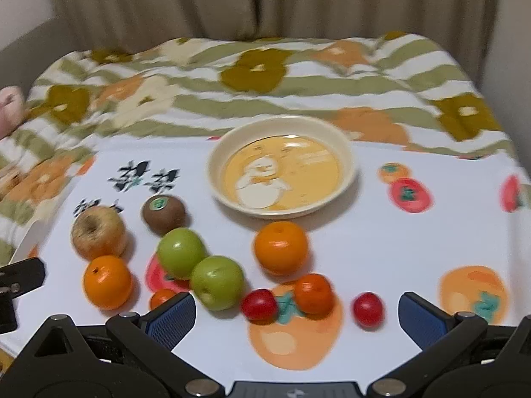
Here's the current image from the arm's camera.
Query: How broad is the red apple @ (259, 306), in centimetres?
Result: 3.5 cm wide.
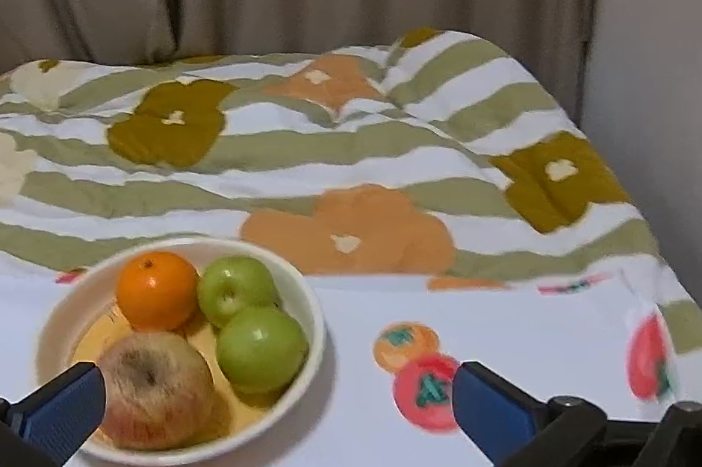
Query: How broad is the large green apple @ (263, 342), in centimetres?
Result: 5.5 cm wide.
